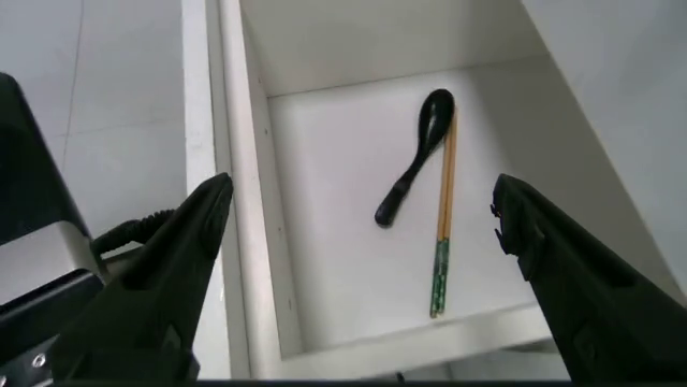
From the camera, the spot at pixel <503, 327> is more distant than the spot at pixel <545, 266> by 4.0 in.
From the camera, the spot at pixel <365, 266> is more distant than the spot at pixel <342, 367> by 6.8 in.
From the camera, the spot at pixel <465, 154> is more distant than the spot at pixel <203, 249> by 11.9 in.
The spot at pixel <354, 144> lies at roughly 16.1 in from the camera.
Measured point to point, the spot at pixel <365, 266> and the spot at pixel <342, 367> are 6.9 in apart.
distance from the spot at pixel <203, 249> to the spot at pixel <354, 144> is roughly 12.8 in
